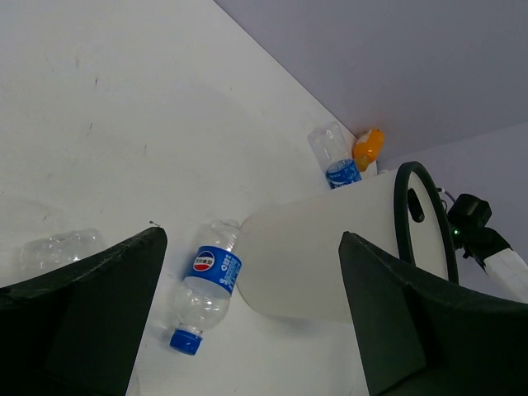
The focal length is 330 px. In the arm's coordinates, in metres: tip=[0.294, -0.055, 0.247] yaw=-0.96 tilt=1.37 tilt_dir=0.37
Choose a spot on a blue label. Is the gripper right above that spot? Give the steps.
Blue label: pixel (217, 266)
Where the gripper would land: (60, 279)
Offset right in the picture ≈ 0.138 m
Offset up in the picture ≈ 0.027 m
Picture right, in the arm's axes = (cos(yaw), sin(yaw)) = (cos(-0.96), sin(-0.96)) = (0.574, -0.819)
Picture up, in the arm's axes = (-sin(yaw), cos(yaw)) = (0.819, 0.574)
Move = offset right * picture right + offset up * picture up = 0.138 * (0.574, -0.819) + 0.027 * (0.819, 0.574) = (0.101, -0.098) m
New position = tip + move = (0.294, -0.055) + (0.101, -0.098) = (0.395, -0.153) m
Length of the move = sqrt(0.101^2 + (-0.098)^2) = 0.141 m
Lined up (within 0.02 m)? 0.141 >= 0.02, so no
